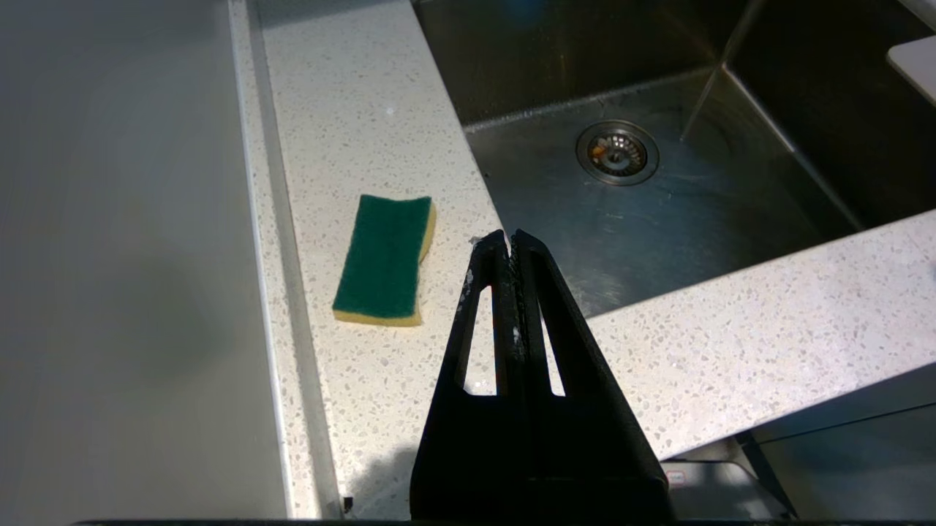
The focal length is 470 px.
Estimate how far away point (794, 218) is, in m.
0.61
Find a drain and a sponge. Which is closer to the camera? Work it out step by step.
Drain: pixel (616, 148), depth: about 68.2 cm
Sponge: pixel (395, 223), depth: about 38.7 cm
Depths: 38.7 < 68.2
Closer to the camera: sponge
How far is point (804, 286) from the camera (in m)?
0.34
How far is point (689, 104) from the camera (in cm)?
71.5
